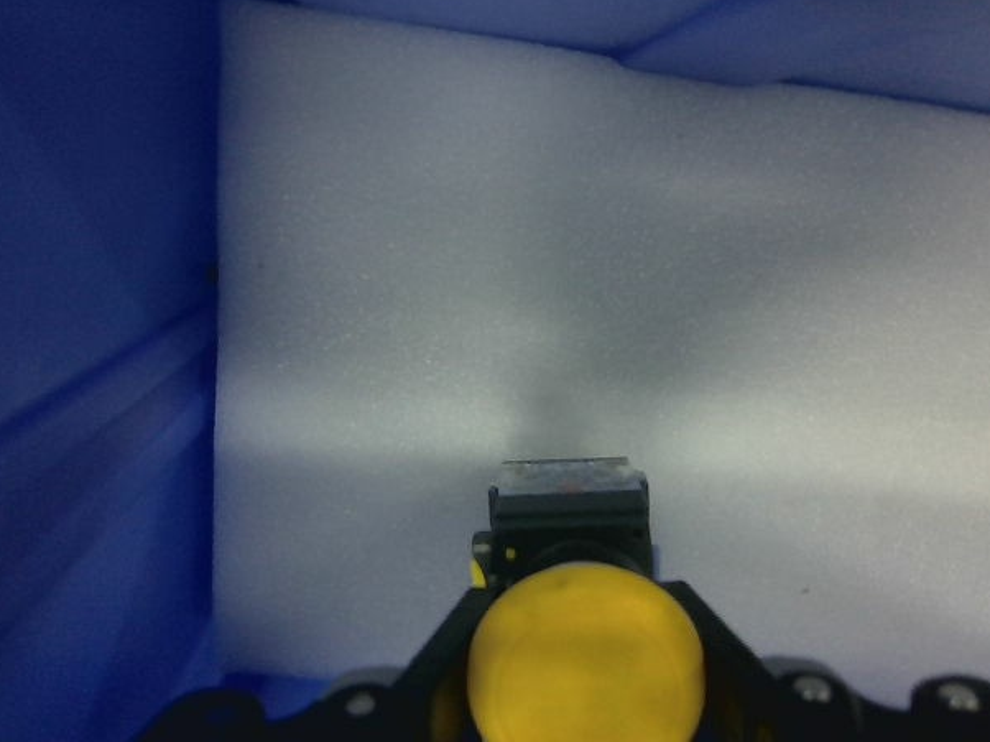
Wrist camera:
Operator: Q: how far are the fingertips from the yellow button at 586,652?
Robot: Around 46 millimetres to the yellow button at 586,652.
